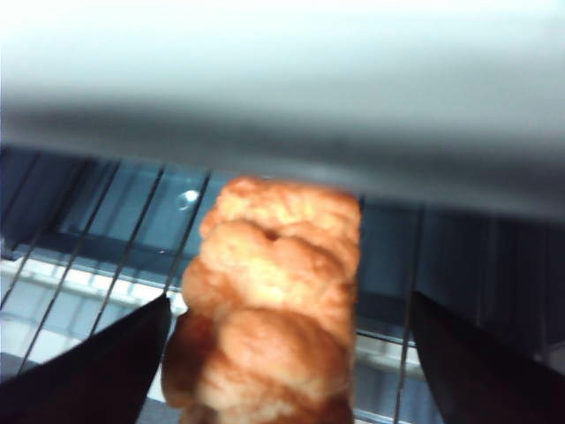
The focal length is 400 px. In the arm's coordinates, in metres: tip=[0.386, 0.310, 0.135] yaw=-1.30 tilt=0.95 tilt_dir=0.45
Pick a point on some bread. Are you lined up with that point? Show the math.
Bread: pixel (259, 351)
Spot straight below the gripper: (292, 306)
Offset right in the picture ≈ -0.003 m
Offset up in the picture ≈ -0.018 m
Picture right, in the arm's axes = (cos(yaw), sin(yaw)) = (cos(-1.30), sin(-1.30)) = (0.267, -0.964)
Picture up, in the arm's axes = (-sin(yaw), cos(yaw)) = (0.964, 0.267)
Move = offset right × picture right + offset up × picture up = -0.003 × (0.267, -0.964) + (-0.018) × (0.964, 0.267) = (-0.018, -0.002) m
Goal = tip + move = (0.386, 0.310) + (-0.018, -0.002) = (0.368, 0.308) m
Distance to move = √((-0.018)² + (-0.002)²) = 0.018 m
Lined up (within 0.02 m)? 0.018 < 0.02, so yes
